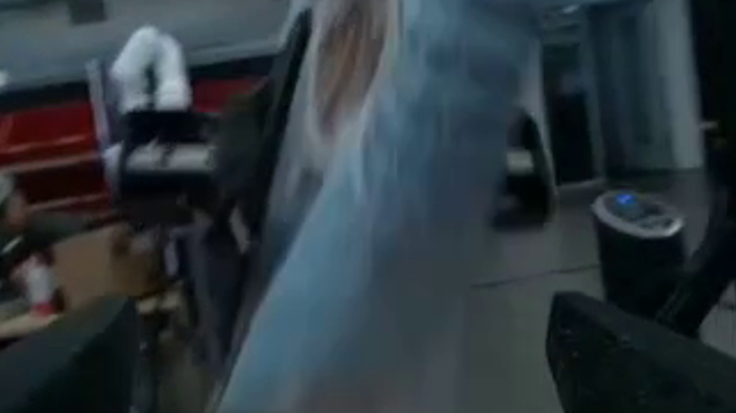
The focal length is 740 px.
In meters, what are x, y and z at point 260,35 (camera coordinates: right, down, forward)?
(-0.703, -1.102, 4.744)

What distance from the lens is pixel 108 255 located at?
2.50 metres

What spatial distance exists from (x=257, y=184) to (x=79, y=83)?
4.63 metres

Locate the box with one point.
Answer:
(413, 106)

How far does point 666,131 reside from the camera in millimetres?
4911

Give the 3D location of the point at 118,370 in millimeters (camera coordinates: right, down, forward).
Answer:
(-32, 21, 93)

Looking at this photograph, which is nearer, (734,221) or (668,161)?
(734,221)

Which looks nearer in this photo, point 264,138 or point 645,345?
point 645,345

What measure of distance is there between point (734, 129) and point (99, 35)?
4.56 meters

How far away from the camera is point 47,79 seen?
443.8 centimetres

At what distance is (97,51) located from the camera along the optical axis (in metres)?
4.53

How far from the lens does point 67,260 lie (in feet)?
8.23

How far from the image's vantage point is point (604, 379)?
0.10 metres

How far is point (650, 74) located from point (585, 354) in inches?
204.16

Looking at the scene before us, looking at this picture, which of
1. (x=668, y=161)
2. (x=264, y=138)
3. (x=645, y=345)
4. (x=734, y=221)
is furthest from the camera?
(x=668, y=161)

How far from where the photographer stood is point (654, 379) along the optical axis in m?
0.09

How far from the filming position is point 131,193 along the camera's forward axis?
1.034 ft
